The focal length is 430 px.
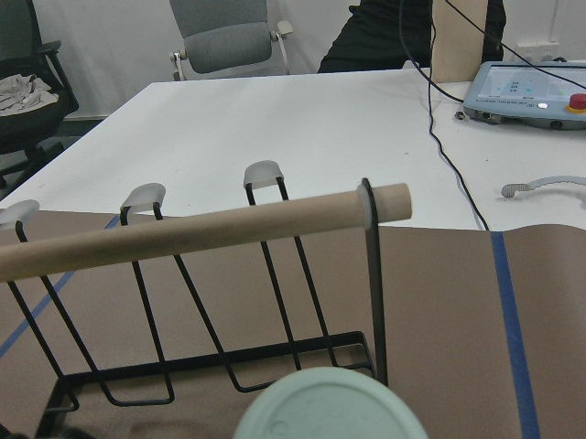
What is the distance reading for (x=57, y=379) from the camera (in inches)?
12.69

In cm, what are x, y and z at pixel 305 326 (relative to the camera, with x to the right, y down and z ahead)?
(0.9, 8.1, 32.9)

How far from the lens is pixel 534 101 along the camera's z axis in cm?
70.9

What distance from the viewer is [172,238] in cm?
15.7

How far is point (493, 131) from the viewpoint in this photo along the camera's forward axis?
71.5cm

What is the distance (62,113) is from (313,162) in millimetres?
1889

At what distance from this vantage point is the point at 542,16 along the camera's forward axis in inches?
74.70

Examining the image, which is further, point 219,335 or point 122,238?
point 219,335

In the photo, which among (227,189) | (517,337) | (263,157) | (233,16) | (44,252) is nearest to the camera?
(44,252)

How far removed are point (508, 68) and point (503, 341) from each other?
716 millimetres

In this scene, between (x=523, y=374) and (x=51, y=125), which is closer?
(x=523, y=374)

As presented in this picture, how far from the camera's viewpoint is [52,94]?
2193 millimetres

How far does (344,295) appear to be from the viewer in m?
0.348

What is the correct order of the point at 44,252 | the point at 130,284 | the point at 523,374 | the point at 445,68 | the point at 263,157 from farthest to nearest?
the point at 445,68, the point at 263,157, the point at 130,284, the point at 523,374, the point at 44,252

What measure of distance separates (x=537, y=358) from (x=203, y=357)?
0.750ft

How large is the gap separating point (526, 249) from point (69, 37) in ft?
9.226

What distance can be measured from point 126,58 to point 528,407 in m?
2.688

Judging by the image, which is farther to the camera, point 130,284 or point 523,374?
point 130,284

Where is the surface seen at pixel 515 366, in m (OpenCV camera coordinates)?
(0.147, 0.095, 0.280)

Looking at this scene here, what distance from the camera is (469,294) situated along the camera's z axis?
0.332 meters

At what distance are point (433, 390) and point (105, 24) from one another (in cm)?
266.4

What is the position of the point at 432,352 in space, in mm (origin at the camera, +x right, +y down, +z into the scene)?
(97, 91, 297)

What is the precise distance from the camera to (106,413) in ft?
0.952
